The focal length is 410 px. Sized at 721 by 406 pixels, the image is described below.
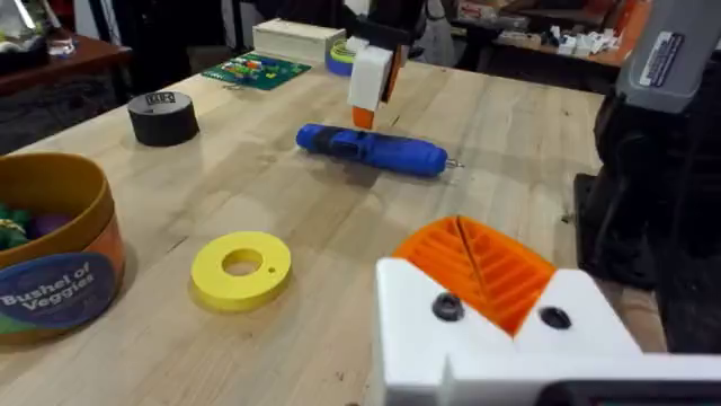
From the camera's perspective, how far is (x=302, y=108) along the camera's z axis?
27.65 inches

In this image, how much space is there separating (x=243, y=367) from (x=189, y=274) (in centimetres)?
11.7

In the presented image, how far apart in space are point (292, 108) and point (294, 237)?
0.338m

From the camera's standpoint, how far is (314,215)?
464mm

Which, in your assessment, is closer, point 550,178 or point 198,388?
point 198,388

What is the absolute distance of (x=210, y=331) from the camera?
1.087 feet

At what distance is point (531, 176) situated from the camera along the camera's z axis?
56.3 centimetres

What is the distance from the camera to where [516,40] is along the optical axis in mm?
1722

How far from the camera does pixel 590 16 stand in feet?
5.894

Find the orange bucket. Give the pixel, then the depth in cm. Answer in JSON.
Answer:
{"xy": [62, 281], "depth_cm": 29.0}

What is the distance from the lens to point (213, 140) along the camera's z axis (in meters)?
0.595

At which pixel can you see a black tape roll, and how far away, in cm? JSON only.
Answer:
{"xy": [161, 116], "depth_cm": 55.4}

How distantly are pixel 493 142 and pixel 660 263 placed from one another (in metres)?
0.292

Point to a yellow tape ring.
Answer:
(240, 267)

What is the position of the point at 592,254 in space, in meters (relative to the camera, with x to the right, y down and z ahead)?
(0.237, 0.048, 0.415)

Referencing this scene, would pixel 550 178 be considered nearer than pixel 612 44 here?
Yes

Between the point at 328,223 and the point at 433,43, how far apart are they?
130.3 cm

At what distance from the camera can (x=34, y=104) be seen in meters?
2.632

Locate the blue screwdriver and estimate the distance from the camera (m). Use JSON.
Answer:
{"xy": [372, 149], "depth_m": 0.532}

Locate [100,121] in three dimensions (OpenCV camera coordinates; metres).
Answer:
(-0.392, -0.131, 0.627)
